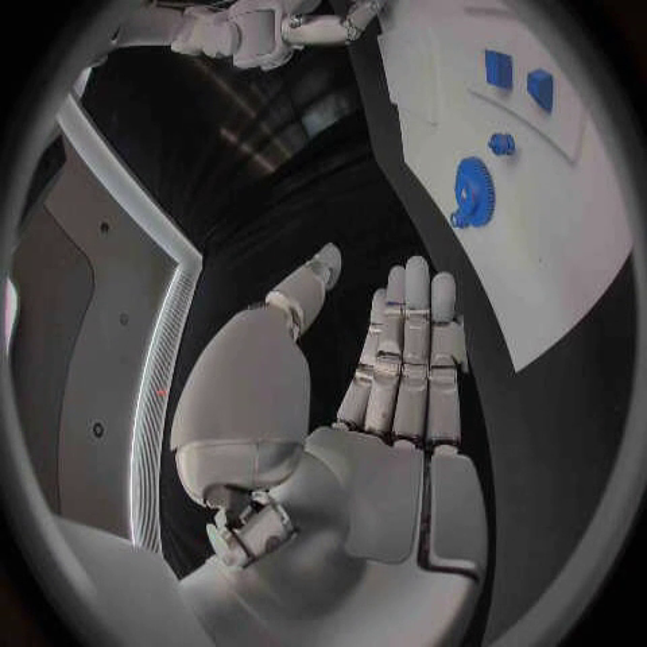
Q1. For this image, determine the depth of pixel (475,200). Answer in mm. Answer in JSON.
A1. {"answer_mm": 137}

